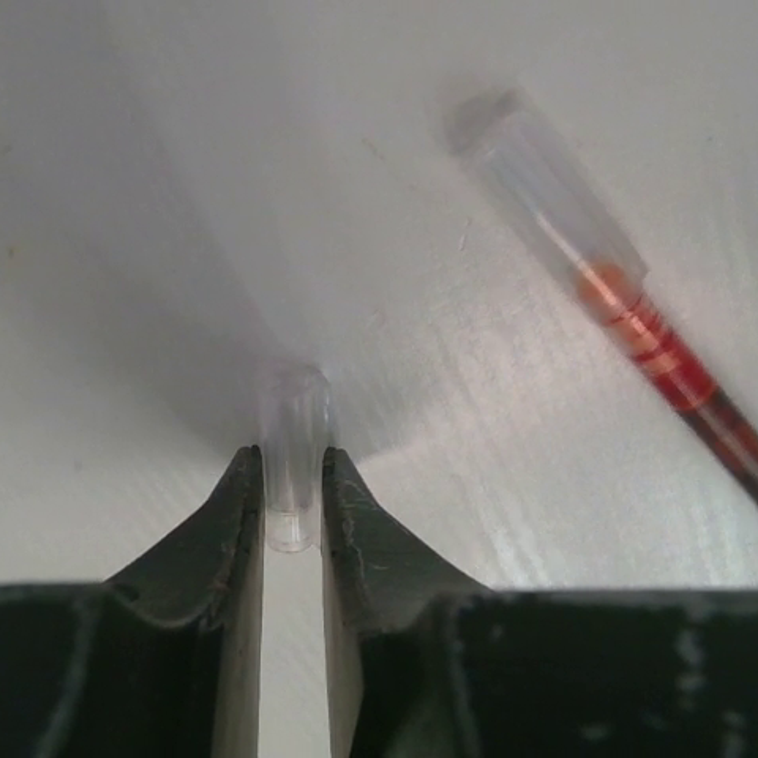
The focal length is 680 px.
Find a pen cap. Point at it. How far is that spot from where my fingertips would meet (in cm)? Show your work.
Where the fingertips would meet: at (294, 463), depth ≈ 14.9 cm
Pen cap: at (509, 149), depth ≈ 11.9 cm
Forward = object depth - fingertip depth = 11.9 - 14.9 = -3.0 cm
Right of the fingertips ≈ 3.8 cm
Down from the fingertips ≈ -5.9 cm
Straight-line distance = √(forward² + right² + down²) = √((-3.0)² + 3.8² + (-5.9)²) = 7.6 cm
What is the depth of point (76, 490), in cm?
15.5
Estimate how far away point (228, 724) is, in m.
0.06
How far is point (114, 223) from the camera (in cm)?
12.7
